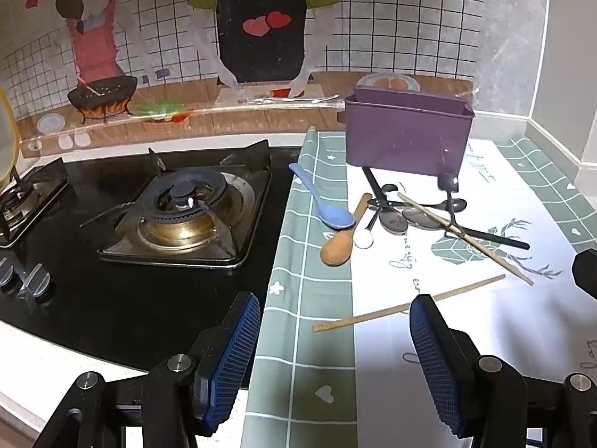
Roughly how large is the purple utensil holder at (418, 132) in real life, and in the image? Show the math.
Actual size: about 17.8 cm
Opposite edges: (345, 124), (467, 138)
Size in pixels = sqrt((467 - 345)^2 + (138 - 124)^2) = 123 px
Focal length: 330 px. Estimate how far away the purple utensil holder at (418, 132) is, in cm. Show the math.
Distance = focal length * actual size / size in pixels = 330 * 17.8 / 123 = 47.8 cm
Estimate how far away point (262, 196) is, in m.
0.414
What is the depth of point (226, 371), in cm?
7.7
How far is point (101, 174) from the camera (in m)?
0.503
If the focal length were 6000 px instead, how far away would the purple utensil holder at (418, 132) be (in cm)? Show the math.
Distance = focal length * actual size / size in pixels = 6000 * 17.8 / 123 = 868.3 cm
